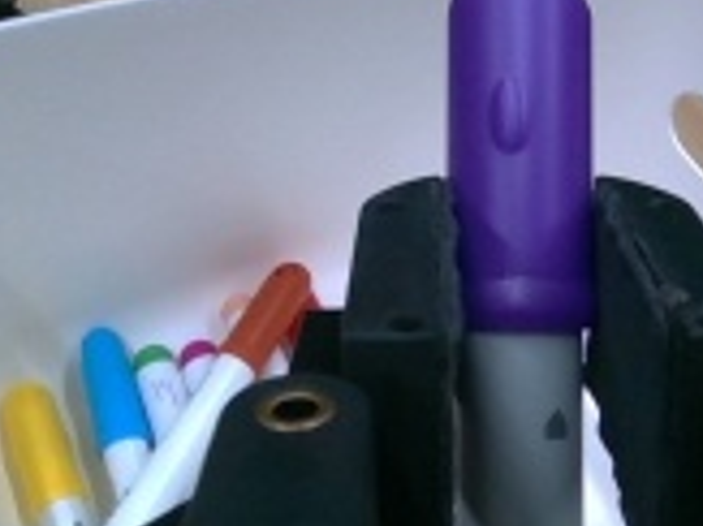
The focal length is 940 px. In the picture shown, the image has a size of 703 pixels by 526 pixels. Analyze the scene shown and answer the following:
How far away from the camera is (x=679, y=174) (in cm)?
32.2

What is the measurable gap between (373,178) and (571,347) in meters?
0.260

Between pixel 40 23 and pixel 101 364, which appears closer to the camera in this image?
pixel 40 23

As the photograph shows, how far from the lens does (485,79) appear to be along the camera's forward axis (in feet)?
0.332

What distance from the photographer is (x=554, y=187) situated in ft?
0.314

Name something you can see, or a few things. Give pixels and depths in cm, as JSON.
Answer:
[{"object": "purple-capped marker", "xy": [515, 127], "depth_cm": 9.7}]

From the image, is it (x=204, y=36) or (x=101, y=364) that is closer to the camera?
(x=204, y=36)

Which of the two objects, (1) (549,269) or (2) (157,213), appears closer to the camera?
(1) (549,269)

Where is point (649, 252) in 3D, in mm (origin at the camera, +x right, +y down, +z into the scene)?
(27, -1, 83)

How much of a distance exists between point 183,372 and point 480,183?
25.4 cm

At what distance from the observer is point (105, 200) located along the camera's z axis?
0.301 meters

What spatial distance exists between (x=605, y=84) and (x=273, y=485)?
0.973 feet

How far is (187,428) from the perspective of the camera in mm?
301

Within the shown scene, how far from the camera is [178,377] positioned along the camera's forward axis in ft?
1.095

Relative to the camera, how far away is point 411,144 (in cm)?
34.8

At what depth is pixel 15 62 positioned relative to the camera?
24.6 cm

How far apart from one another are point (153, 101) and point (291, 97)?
0.046 metres

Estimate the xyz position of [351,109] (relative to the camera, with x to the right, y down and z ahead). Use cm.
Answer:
(0.1, -5.2, 31.9)
